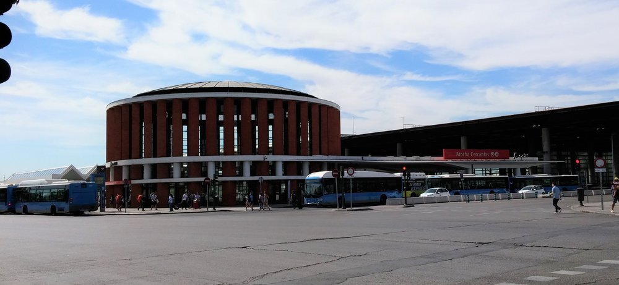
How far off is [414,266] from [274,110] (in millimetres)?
50591

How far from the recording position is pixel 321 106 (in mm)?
65812

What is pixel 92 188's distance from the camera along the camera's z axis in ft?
143

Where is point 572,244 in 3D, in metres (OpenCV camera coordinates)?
(6.68, 2.59, 13.43)

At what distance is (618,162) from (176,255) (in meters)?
81.4

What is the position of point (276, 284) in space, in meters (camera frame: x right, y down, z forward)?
(-0.56, 2.40, 8.92)

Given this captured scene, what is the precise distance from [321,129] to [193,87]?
53.1 feet

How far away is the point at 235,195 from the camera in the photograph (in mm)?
57312

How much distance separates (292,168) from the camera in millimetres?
60562

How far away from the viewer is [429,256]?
11875 millimetres

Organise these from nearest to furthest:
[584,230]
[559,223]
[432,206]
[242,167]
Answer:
1. [584,230]
2. [559,223]
3. [432,206]
4. [242,167]

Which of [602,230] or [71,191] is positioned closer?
[602,230]

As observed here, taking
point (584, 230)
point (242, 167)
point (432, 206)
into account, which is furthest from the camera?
point (242, 167)

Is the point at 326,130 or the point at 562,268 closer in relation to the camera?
the point at 562,268

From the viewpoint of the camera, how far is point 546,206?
34125 millimetres

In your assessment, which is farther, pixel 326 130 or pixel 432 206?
pixel 326 130

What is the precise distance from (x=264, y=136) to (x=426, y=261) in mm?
49011

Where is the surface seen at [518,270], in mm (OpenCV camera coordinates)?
(3843, 2357, 9742)

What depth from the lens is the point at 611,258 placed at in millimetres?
10828

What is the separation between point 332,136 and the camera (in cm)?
6744

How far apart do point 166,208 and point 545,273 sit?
5138 cm

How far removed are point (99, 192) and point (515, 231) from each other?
136 ft

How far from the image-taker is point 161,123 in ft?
193
